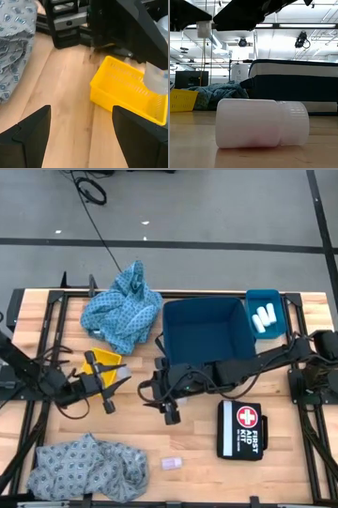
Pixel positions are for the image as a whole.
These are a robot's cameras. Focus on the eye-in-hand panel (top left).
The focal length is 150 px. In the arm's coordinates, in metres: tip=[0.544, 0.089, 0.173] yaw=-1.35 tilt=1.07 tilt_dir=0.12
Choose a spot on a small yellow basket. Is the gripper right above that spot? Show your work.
Small yellow basket: pixel (127, 88)
Going straight down, the gripper lands at: (55, 166)
Offset right in the picture ~ 0.165 m
Offset up in the picture ~ 0.179 m
Picture right, in the arm's axes = (cos(yaw), sin(yaw)) = (cos(-1.35), sin(-1.35)) = (0.219, -0.976)
Picture up, in the arm's axes = (-sin(yaw), cos(yaw)) = (0.976, 0.219)
Move = offset right * picture right + offset up * picture up = 0.165 * (0.219, -0.976) + 0.179 * (0.976, 0.219) = (0.211, -0.122) m
New position = tip + move = (0.544, 0.089) + (0.211, -0.122) = (0.755, -0.033) m
Distance to move = sqrt(0.211**2 + (-0.122)**2) = 0.244 m
Lined up (within 0.02 m)? 0.244 >= 0.02, so no
